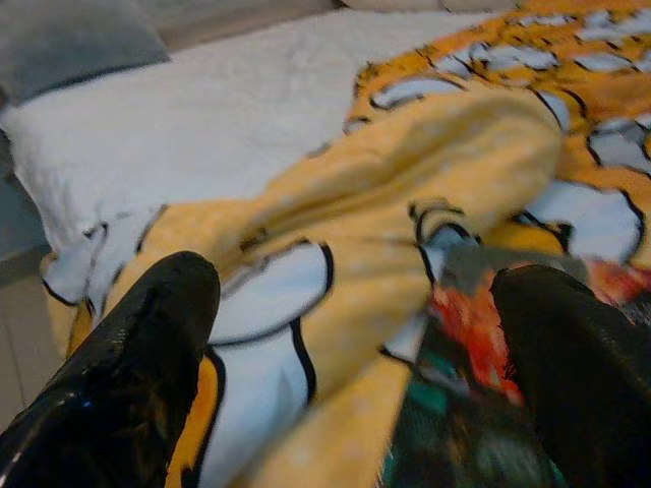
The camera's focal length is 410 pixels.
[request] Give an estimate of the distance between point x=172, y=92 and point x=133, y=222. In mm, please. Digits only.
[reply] 560
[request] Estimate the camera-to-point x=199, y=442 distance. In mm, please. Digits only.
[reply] 216
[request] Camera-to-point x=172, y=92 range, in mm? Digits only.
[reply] 894
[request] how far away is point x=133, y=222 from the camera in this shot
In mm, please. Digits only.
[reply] 441
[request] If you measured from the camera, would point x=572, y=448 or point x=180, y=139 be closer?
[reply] point x=572, y=448
